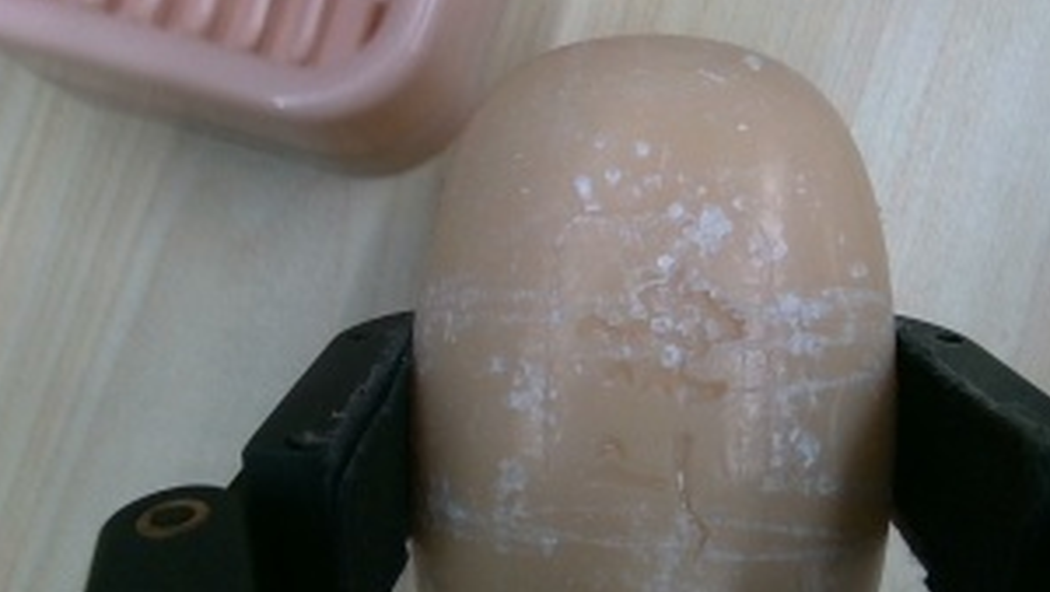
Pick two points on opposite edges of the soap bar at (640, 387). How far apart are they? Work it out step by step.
Real size ≈ 5.1 cm
Endpoints: (418, 387), (890, 387)
Apparent size = 890 - 418 = 472 px
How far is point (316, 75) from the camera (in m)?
0.108
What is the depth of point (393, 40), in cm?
10.7
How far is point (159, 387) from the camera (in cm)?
13.8
